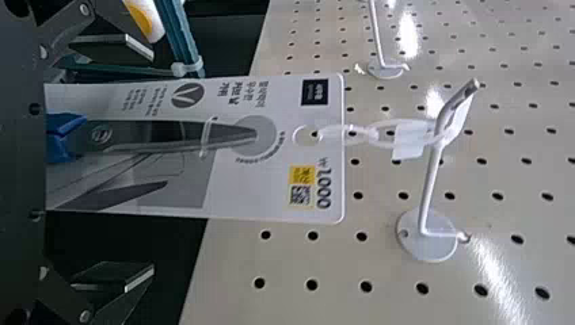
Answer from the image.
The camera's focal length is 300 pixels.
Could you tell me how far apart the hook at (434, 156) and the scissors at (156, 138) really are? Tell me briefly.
roughly 0.120 m
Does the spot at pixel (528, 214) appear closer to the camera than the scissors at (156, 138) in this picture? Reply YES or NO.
NO
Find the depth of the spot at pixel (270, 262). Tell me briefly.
Depth: 0.170 m.
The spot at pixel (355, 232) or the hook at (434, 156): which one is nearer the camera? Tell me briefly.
That would be the hook at (434, 156).
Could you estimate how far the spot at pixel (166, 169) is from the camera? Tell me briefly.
Approximately 0.122 m.
